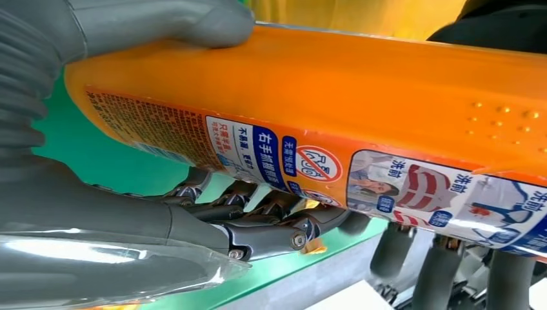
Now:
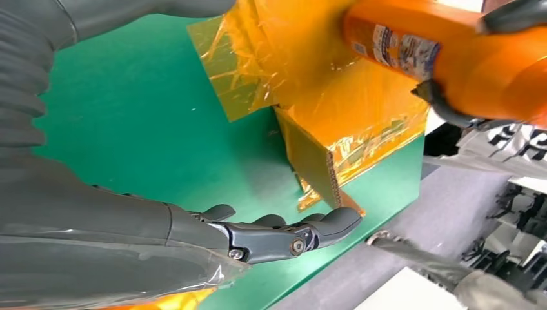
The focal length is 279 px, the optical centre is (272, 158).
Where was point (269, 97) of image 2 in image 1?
hidden
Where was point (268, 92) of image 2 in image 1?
hidden
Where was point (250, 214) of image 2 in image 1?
hidden
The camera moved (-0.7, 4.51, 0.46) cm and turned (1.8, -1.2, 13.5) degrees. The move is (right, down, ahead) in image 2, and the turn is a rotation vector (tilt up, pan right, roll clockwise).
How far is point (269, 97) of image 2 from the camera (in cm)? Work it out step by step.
In image 1: hidden, so can't triangulate
Depth ≈ 28.0 cm
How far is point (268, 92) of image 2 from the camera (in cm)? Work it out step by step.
In image 1: hidden, so can't triangulate
Depth ≈ 27.7 cm
